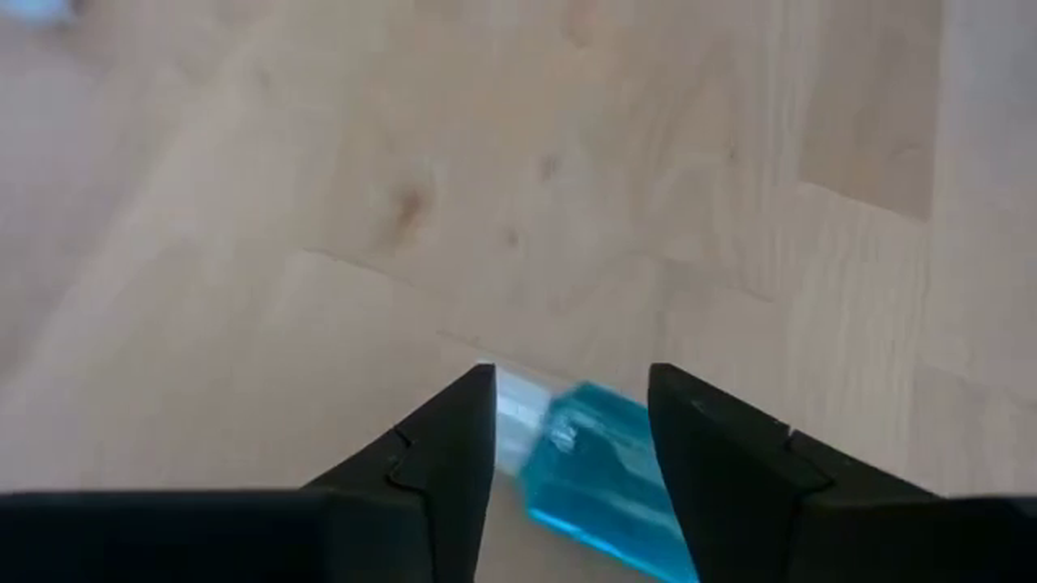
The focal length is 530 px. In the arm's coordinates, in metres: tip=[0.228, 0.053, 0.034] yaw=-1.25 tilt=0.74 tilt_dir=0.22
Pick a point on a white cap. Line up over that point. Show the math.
White cap: at (524, 397)
Where the gripper would land: (553, 404)
Gap right in the picture ≈ -0.008 m
Gap up in the picture ≈ 0.003 m
Picture right, in the arm's axes = (cos(yaw), sin(yaw)) = (cos(-1.25), sin(-1.25)) = (0.315, -0.949)
Picture up, in the arm's axes = (-sin(yaw), cos(yaw)) = (0.949, 0.315)
Move = gap right × picture right + gap up × picture up = -0.008 × (0.315, -0.949) + 0.003 × (0.949, 0.315) = (0.000, 0.009) m
New position = tip + move = (0.228, 0.053) + (0.000, 0.009) = (0.228, 0.062) m
Length of the move = √(0.000² + 0.009²) = 0.009 m
Lined up before the move (within 0.02 m)? 0.009 < 0.02, so yes
